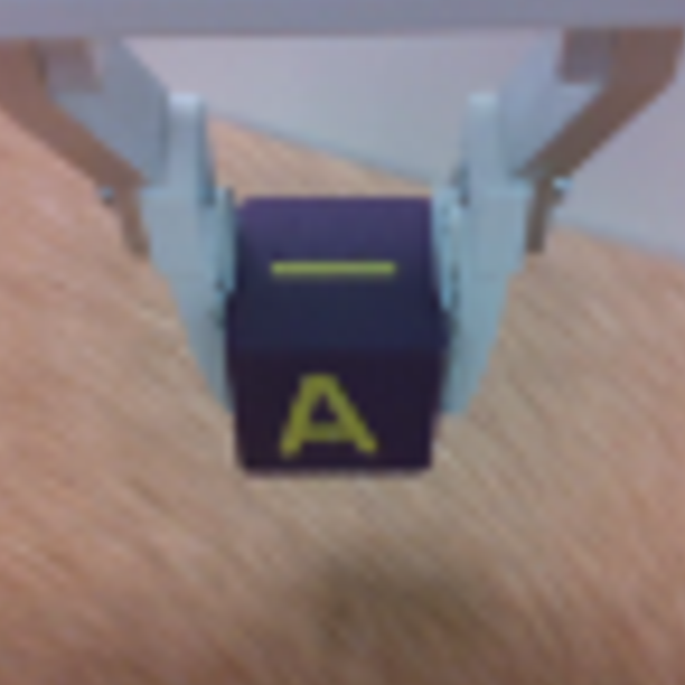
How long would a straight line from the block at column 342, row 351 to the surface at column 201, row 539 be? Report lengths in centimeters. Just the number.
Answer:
10.2
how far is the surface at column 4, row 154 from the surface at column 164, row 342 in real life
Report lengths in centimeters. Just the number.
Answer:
9.8
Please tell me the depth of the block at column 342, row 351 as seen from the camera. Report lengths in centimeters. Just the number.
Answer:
16.3
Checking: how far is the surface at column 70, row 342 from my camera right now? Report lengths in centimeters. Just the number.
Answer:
28.0
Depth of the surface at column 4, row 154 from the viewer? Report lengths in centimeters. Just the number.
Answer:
32.9
